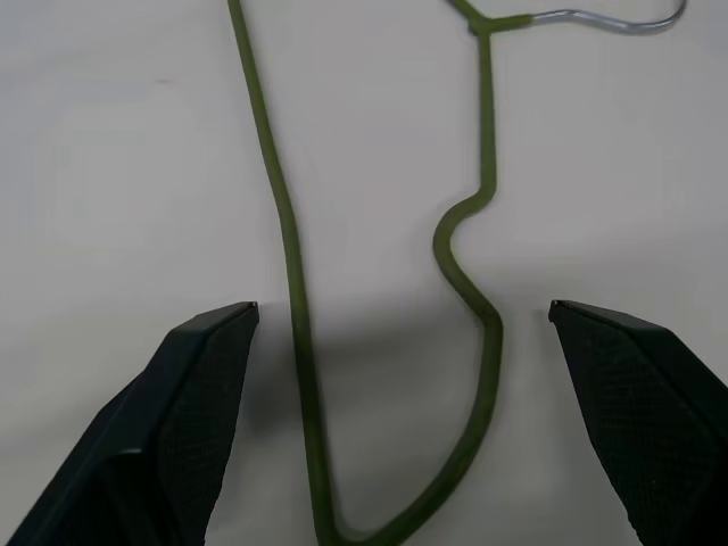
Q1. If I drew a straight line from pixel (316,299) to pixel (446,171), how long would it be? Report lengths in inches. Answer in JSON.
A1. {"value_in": 1.9}

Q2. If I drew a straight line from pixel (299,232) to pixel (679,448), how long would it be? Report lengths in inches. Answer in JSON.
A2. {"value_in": 3.3}

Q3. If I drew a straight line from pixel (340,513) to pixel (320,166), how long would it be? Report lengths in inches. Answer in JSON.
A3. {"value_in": 3.2}

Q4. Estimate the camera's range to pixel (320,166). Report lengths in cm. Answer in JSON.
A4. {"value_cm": 11.9}

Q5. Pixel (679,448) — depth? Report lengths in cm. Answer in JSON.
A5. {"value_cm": 6.2}

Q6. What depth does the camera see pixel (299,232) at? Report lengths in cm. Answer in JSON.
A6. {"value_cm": 11.2}

